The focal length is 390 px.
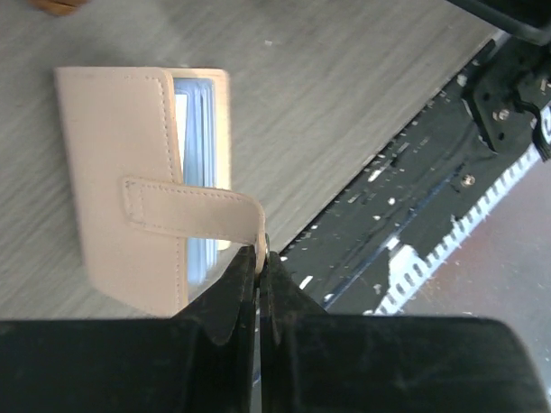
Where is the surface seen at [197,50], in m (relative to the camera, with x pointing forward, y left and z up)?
(0.202, 0.041, 0.082)

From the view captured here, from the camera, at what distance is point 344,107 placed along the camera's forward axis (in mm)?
253

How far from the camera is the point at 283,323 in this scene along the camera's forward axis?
0.08m

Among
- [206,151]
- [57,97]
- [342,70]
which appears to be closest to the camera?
[57,97]

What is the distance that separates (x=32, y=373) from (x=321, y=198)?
243 millimetres

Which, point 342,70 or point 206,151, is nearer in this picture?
point 206,151

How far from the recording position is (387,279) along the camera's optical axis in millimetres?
315

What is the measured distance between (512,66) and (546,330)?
33.8 centimetres

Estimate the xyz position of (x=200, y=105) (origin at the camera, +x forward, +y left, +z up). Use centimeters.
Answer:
(20.7, 4.0, 5.4)

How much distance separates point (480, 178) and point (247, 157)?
0.686 feet

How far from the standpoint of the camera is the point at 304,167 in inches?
9.98

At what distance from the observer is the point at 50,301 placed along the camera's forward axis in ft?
0.68

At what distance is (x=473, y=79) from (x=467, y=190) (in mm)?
88

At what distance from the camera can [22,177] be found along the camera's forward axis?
184mm

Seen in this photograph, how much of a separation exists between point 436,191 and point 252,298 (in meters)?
0.26

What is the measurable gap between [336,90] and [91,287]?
18.8cm

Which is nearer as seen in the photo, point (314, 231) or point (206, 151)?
point (206, 151)

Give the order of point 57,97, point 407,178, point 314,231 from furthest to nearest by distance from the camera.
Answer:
point 407,178 > point 314,231 > point 57,97

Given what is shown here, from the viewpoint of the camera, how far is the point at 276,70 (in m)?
0.23

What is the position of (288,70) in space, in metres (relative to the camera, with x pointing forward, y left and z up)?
(0.228, -0.007, 0.079)

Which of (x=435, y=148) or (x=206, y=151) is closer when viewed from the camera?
(x=206, y=151)

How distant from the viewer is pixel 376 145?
27.4cm

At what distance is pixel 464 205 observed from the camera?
0.33m
